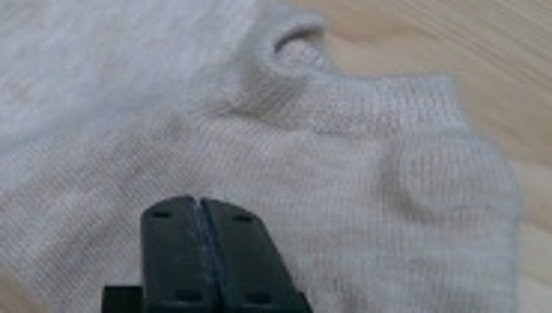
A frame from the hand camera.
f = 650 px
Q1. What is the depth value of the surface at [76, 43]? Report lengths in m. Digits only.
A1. 0.136

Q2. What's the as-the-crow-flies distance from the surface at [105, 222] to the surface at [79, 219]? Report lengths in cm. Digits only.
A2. 0.4

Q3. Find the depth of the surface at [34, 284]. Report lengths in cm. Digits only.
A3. 9.1

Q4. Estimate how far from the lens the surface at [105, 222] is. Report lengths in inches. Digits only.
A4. 3.9

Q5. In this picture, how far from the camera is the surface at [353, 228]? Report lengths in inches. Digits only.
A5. 4.1

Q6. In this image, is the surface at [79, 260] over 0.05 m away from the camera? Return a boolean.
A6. True

